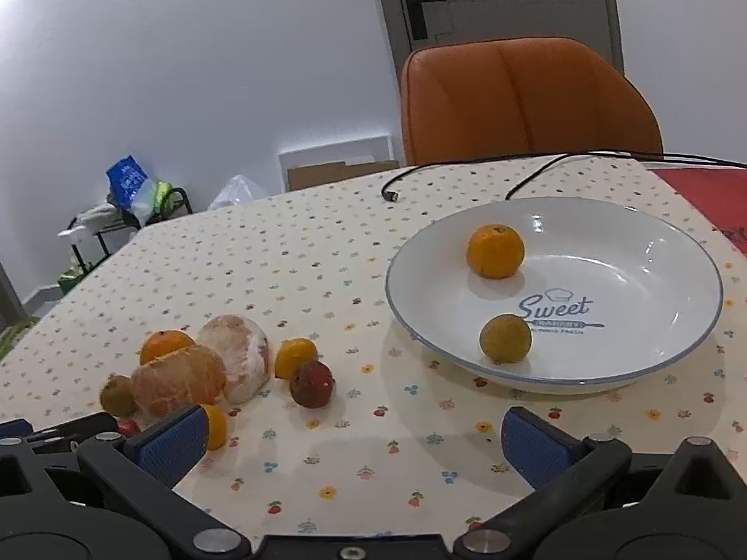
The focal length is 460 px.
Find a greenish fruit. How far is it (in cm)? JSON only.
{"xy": [505, 338], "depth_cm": 22.9}
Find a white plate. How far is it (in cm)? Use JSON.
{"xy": [647, 255], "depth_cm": 26.9}
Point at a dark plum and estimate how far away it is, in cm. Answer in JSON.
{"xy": [311, 382], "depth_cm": 24.2}
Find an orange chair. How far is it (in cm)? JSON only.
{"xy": [524, 103], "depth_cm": 67.8}
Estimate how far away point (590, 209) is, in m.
0.311
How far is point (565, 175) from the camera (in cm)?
46.4
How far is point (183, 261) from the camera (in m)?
0.484
